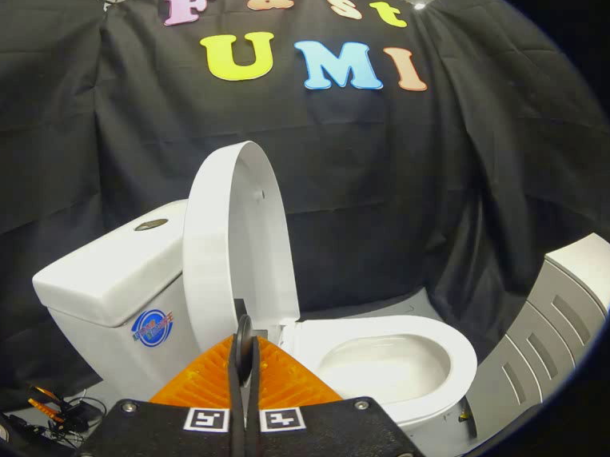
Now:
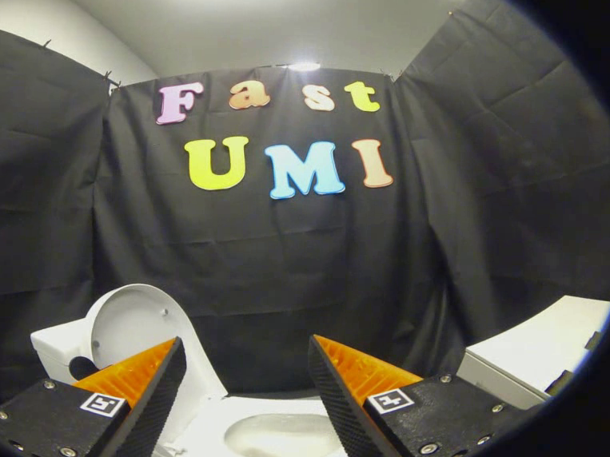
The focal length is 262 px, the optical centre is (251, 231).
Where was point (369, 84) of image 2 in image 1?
[394, 5]
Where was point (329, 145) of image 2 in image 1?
[362, 46]
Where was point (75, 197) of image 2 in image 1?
[73, 104]
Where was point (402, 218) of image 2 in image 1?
[436, 126]
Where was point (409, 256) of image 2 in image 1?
[444, 165]
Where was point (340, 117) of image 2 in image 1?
[369, 26]
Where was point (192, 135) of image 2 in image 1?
[208, 33]
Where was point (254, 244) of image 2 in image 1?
[290, 138]
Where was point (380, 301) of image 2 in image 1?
[416, 207]
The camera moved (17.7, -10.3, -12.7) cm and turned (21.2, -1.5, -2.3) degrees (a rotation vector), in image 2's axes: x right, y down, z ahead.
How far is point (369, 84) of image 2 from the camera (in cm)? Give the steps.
Match in image 1: (394, 5)
Lens distortion: too large to triangulate
Depth ≈ 144.0 cm
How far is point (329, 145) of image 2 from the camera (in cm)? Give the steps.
Match in image 1: (362, 46)
Lens distortion: too large to triangulate
Depth ≈ 130.6 cm
